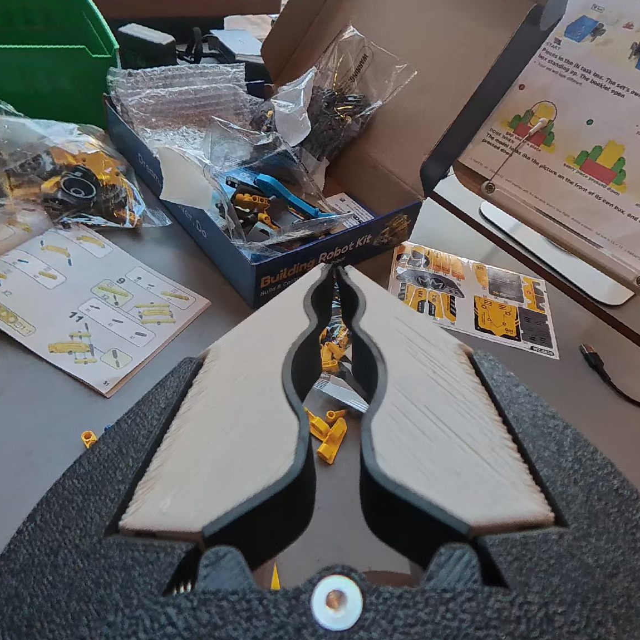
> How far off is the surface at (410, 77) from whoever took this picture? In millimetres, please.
503
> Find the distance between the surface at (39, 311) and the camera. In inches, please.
15.3
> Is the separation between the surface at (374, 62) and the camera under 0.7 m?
Yes
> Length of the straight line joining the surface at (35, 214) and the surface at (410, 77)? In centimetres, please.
42.3
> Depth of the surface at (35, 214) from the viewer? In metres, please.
0.457
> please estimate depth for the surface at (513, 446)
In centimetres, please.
7.5
